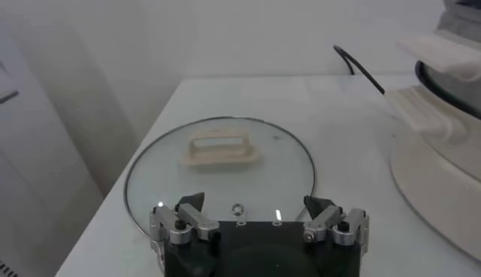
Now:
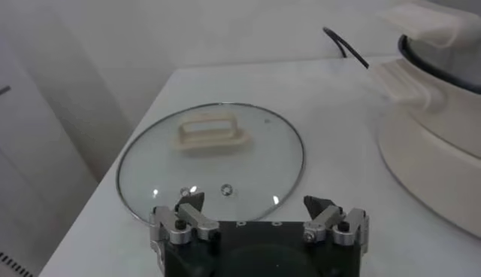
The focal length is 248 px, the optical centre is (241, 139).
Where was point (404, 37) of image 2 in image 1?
[421, 63]
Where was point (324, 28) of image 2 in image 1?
[335, 46]
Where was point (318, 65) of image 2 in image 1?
[326, 82]
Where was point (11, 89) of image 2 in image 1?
[18, 93]
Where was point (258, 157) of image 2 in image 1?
[268, 176]
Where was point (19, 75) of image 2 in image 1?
[28, 80]
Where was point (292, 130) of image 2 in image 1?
[303, 148]
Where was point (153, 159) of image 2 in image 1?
[162, 173]
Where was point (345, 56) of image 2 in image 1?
[353, 73]
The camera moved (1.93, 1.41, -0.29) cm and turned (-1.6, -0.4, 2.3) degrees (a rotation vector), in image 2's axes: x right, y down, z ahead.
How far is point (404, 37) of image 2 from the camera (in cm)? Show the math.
In image 1: (421, 63)
Lens distortion: small
With the camera's turn undone = (421, 63) rotated by (1.6, 0.4, -2.3) degrees = (422, 48)
Shift in x = 422 - 404 = 18 px
Pixels from centre = 422 - 241 = 181 px
Depth = (focal length * move right - pixels from centre * move ahead) / shift = (248 * 1.93 - 181 * (-0.29)) / 18 = (478.64 - (-52.49)) / 18 = 531.13 / 18 = 29.5 cm
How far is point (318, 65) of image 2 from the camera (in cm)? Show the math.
In image 1: (326, 82)
Lens distortion: small
With the camera's turn undone = (326, 82) rotated by (1.6, 0.4, -2.3) degrees = (326, 71)
Shift in x = 326 - 318 = 8 px, too small to triangulate
Depth ~ 60.7 cm
